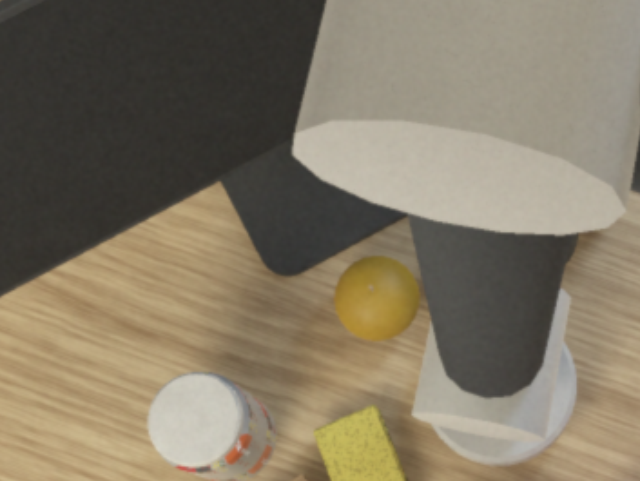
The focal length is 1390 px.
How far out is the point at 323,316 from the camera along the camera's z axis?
46.93 inches

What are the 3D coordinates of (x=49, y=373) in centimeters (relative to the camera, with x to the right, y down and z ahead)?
(-22.6, 11.2, 121.8)

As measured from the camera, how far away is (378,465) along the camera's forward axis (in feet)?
3.691

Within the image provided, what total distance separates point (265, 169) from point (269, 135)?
0.108 metres

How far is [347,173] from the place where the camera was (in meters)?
0.410

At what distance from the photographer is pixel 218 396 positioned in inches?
41.45

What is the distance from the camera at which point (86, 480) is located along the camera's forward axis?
46.83 inches

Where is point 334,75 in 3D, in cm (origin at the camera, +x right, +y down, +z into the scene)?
(0.4, -4.4, 37.2)

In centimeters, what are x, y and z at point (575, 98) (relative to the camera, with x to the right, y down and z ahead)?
(6.6, -3.7, 35.5)

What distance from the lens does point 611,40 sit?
0.366m

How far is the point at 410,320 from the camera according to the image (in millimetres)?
1140

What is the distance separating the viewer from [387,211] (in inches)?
47.09

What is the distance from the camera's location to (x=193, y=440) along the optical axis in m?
1.048
